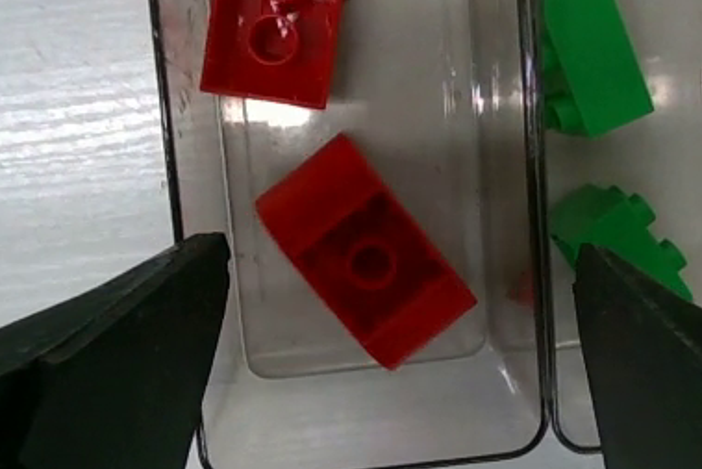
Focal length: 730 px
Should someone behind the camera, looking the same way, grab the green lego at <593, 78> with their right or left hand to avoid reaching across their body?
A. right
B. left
A
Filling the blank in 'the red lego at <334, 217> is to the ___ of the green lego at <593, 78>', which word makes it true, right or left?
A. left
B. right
A
